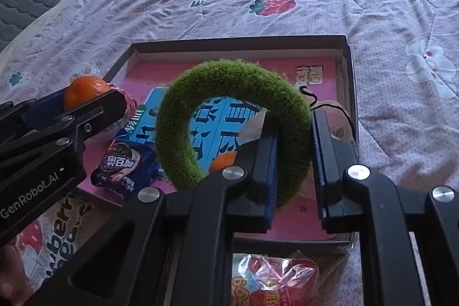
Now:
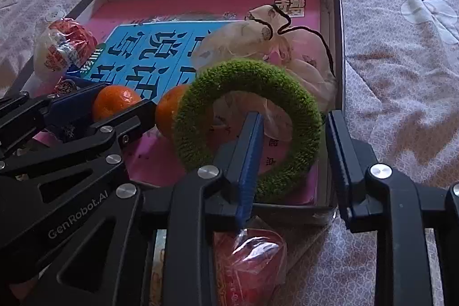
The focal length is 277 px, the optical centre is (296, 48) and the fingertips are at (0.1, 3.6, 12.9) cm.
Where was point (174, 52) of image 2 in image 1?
[213, 117]
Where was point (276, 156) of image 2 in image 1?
[308, 205]
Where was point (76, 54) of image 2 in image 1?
[121, 117]
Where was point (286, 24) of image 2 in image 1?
[311, 103]
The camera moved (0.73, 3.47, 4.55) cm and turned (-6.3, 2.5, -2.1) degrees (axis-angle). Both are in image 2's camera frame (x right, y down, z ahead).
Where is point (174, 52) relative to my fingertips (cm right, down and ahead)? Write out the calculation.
Match in image 1: (213, 117)
Lens distortion: too large to triangulate
Depth by eye ≈ 22.6 cm
Right of the camera ≈ -10.7 cm
Down from the camera ≈ 0.3 cm
Offset = (right, down, depth) - fingertips = (-10.7, 0.3, 22.6) - (0.1, 3.6, 12.9) = (-10.8, -3.3, 9.7) cm
Is that point where the fingertips would close? no
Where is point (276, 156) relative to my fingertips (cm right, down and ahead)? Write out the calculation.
Match in image 1: (308, 205)
Lens distortion: too large to triangulate
Depth by eye ≈ 15.1 cm
Right of the camera ≈ -1.2 cm
Down from the camera ≈ 6.2 cm
Offset = (right, down, depth) - fingertips = (-1.2, 6.2, 15.1) - (0.1, 3.6, 12.9) = (-1.3, 2.6, 2.2) cm
Is that point where the fingertips would close? no
